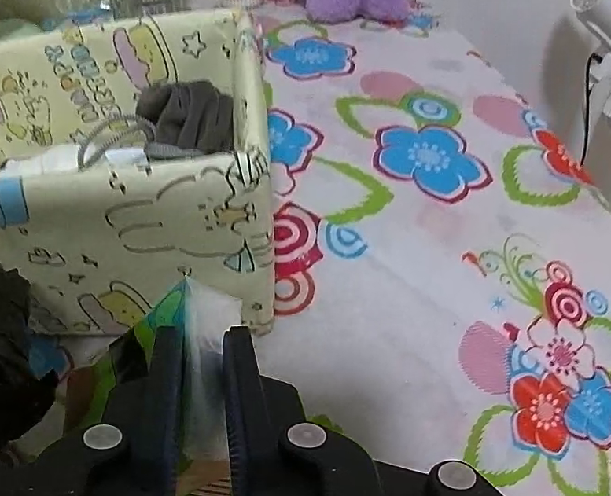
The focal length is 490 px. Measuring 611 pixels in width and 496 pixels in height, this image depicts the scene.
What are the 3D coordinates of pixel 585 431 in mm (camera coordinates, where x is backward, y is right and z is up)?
(-184, 132, -83)

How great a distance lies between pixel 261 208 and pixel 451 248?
0.451 ft

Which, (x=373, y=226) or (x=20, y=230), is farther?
(x=373, y=226)

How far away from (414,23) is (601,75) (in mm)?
325

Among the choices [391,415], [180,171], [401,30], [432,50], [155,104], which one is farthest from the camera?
[401,30]

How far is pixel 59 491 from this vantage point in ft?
0.195

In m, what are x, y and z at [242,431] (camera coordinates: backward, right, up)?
(-0.083, -0.010, -0.033)

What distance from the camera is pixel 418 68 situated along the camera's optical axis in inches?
16.22

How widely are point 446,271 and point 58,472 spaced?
217 mm

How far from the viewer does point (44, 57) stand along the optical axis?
24.2 cm

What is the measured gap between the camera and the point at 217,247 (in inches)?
6.77

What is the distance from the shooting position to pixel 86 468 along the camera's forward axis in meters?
0.066

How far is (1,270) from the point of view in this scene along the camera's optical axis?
0.157m

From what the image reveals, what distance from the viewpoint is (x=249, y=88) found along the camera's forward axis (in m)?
0.181

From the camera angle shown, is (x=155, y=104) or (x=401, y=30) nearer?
(x=155, y=104)

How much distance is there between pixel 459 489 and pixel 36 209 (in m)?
0.149

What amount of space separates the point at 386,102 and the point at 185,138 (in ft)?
0.590

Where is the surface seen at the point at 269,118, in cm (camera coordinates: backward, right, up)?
(-34.8, -2.5, 9.5)

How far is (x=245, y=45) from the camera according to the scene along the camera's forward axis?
0.694 feet

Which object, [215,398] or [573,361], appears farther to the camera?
[573,361]

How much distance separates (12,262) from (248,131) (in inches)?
4.17

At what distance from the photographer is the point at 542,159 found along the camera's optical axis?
0.320 meters

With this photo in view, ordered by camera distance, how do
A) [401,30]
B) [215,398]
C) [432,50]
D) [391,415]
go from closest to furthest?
[215,398]
[391,415]
[432,50]
[401,30]
